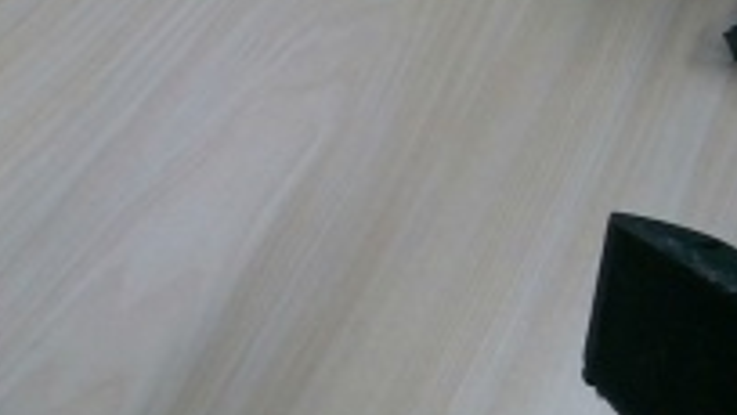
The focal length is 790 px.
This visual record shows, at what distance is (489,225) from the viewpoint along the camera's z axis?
0.935ft

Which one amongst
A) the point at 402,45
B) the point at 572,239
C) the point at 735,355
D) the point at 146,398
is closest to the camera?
the point at 735,355

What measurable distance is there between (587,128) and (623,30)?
5.6cm

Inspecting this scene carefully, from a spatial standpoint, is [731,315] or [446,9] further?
[446,9]

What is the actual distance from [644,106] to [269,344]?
17.6 cm

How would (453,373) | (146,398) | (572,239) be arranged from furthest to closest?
(572,239) → (453,373) → (146,398)

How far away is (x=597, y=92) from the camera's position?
1.062 ft

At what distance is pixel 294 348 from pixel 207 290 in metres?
0.034

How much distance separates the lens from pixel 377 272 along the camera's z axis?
0.875ft

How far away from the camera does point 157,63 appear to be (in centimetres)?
29.0

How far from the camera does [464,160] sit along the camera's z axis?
296mm

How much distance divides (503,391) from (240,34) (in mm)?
162

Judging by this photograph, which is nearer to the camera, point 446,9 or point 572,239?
point 572,239

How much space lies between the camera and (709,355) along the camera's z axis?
85mm

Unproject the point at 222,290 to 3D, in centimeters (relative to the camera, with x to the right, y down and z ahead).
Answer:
(-4.8, 2.7, 25.2)

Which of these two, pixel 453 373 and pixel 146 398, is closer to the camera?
pixel 146 398

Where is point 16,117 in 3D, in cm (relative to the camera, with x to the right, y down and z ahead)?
(-12.7, -3.3, 26.6)

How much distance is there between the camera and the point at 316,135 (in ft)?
0.944

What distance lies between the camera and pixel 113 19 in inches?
11.63

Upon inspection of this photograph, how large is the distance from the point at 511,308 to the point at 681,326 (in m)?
0.184

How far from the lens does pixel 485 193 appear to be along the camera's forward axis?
0.953 feet

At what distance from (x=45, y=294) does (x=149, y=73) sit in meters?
0.095

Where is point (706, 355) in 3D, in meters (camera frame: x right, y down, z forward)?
(0.033, 0.015, 0.086)
